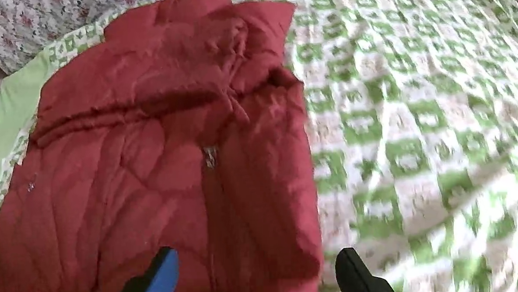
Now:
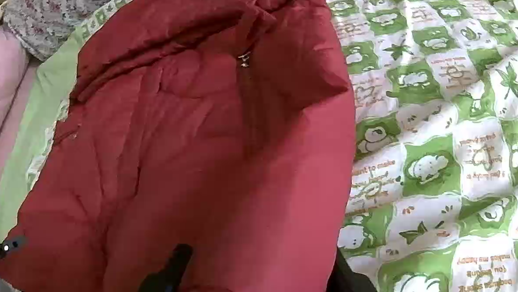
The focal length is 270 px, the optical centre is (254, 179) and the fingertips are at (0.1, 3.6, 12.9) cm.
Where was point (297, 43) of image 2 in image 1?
[271, 172]
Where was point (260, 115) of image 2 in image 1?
[227, 240]
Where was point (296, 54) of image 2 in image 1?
[269, 186]
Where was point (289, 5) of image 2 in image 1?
[264, 95]
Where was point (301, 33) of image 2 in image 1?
[276, 157]
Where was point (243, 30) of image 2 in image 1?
[213, 120]
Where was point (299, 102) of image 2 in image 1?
[270, 259]
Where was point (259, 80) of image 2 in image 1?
[226, 192]
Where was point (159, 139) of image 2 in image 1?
[120, 229]
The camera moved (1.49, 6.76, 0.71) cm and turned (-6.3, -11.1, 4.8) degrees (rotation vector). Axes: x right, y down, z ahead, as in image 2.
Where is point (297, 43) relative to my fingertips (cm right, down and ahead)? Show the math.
Same point in image 1: (271, 172)
Lens distortion: too large to triangulate
Depth by eye ≈ 17.1 cm
Right of the camera ≈ 3.0 cm
Down from the camera ≈ -9.5 cm
Offset = (right, down, depth) − fingertips = (3.0, -9.5, 17.1) − (0.1, 3.6, 12.9) = (2.9, -13.1, 4.2) cm
Between the fingers? no
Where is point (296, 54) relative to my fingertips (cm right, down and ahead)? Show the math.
Same point in image 1: (269, 186)
Lens distortion: too large to triangulate
Depth by eye ≈ 16.7 cm
Right of the camera ≈ 2.8 cm
Down from the camera ≈ -8.4 cm
Offset = (right, down, depth) − fingertips = (2.8, -8.4, 16.7) − (0.1, 3.6, 12.9) = (2.7, -12.0, 3.8) cm
Between the fingers? no
